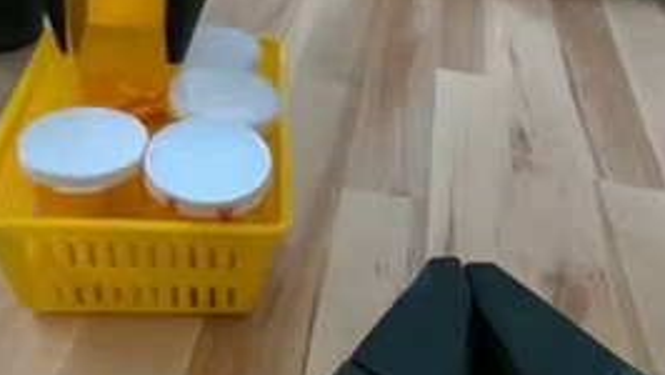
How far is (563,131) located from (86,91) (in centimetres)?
27.1

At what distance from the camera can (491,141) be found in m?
0.458

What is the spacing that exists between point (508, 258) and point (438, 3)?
0.288m

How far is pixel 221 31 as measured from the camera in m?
0.368

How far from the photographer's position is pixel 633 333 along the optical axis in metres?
0.342

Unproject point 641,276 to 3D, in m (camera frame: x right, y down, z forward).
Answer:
(0.146, 0.042, 0.373)

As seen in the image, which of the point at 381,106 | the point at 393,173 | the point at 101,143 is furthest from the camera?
the point at 381,106

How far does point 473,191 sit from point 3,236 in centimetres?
22.7

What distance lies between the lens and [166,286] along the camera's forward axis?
1.024 ft

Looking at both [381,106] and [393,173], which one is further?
[381,106]

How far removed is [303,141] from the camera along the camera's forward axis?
44.2cm

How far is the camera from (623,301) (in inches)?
14.15

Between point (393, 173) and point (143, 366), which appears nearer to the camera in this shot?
point (143, 366)

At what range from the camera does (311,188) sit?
0.406m

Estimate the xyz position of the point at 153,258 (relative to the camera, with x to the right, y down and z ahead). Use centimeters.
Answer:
(-6.4, 2.6, 30.1)

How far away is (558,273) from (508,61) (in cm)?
21.1

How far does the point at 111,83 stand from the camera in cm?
34.9

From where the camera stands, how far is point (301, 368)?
31.4cm

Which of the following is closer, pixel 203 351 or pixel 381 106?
pixel 203 351

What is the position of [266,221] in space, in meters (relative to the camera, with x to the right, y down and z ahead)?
(-0.024, 0.012, 0.303)

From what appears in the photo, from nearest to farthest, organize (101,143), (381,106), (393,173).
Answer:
(101,143), (393,173), (381,106)

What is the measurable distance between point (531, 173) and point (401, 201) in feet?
0.263

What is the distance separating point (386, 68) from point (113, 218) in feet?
0.830
